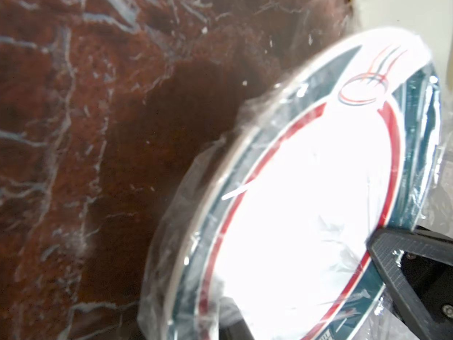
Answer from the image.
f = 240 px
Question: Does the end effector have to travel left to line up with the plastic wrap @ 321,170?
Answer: No.

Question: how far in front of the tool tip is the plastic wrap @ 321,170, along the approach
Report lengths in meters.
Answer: 0.042 m.

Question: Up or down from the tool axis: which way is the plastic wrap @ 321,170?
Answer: Up.

